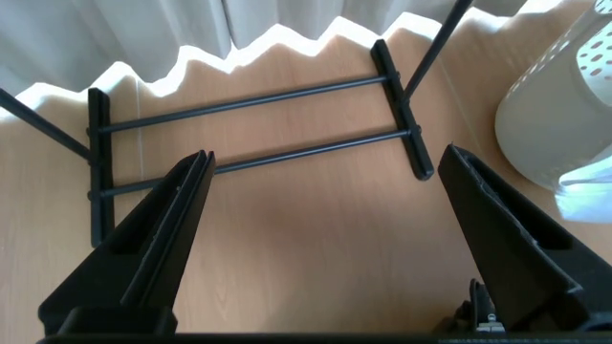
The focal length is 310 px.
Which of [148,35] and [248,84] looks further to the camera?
[248,84]

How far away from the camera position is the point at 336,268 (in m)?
0.685

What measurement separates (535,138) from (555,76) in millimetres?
137

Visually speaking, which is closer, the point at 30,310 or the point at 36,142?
the point at 30,310

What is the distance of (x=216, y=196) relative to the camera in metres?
0.736

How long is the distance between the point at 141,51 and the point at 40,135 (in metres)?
0.350

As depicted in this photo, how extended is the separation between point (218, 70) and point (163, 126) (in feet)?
0.703

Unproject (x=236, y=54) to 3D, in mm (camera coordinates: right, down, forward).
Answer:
(-182, -319, 860)

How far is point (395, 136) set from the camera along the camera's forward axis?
2.559 ft

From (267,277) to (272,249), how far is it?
5.9cm

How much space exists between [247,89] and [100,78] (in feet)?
1.272

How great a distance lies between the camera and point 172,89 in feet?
2.745

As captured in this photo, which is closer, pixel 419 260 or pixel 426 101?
pixel 419 260

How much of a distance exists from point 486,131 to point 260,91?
603mm

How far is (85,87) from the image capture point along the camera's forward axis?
82.3 cm

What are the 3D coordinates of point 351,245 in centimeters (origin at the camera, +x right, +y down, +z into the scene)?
(10.8, 16.6, 70.3)

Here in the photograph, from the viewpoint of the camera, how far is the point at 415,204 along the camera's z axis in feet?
2.419

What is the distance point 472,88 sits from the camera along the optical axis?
2.836 ft

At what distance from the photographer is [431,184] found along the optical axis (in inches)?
29.72

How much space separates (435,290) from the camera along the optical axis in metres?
0.672

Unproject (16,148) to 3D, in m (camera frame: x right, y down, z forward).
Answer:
(-0.713, -0.056, 0.776)
